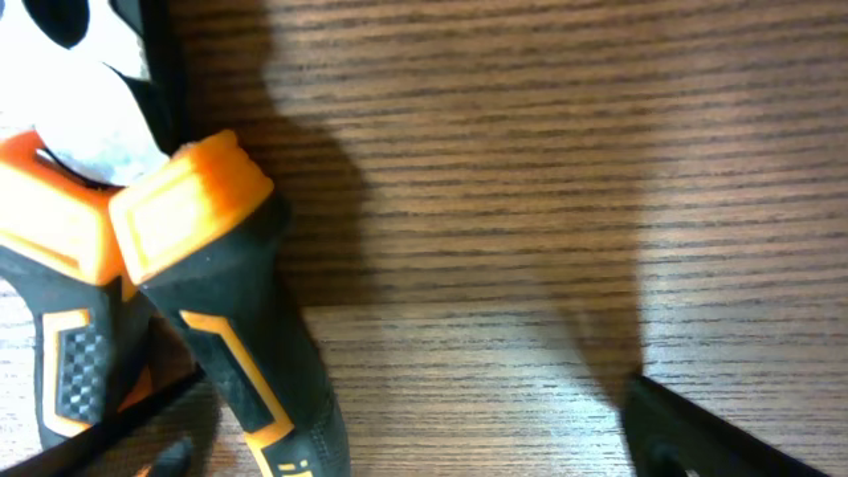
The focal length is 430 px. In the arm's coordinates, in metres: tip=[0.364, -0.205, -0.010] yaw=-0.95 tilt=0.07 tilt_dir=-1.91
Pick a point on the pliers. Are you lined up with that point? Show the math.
Pliers: at (119, 253)
Spot straight below the gripper: (419, 389)
Offset right in the image ~ -0.043 m
Offset up in the image ~ 0.044 m
Image right, in the arm's axes = (cos(yaw), sin(yaw)) = (cos(-0.95), sin(-0.95)) = (0.582, -0.813)
Image up, in the arm's axes = (-sin(yaw), cos(yaw)) = (0.813, 0.582)
Move = offset right * image right + offset up * image up = -0.043 * (0.582, -0.813) + 0.044 * (0.813, 0.582) = (0.011, 0.061) m
New position = tip + move = (0.364, -0.205) + (0.011, 0.061) = (0.375, -0.144) m
Length of the move = sqrt(0.011**2 + 0.061**2) = 0.062 m
Lined up (within 0.02 m)? 0.062 >= 0.02, so no
